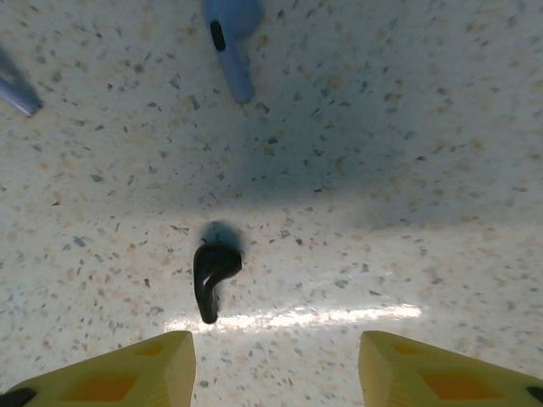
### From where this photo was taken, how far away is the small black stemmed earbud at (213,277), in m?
0.123 metres

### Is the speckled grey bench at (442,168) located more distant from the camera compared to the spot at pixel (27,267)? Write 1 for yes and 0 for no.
0

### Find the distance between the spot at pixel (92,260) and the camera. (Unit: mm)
140 millimetres

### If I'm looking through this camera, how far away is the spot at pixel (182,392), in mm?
82 millimetres

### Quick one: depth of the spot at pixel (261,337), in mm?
140 millimetres

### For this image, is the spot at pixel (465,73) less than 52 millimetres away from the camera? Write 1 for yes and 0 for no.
0

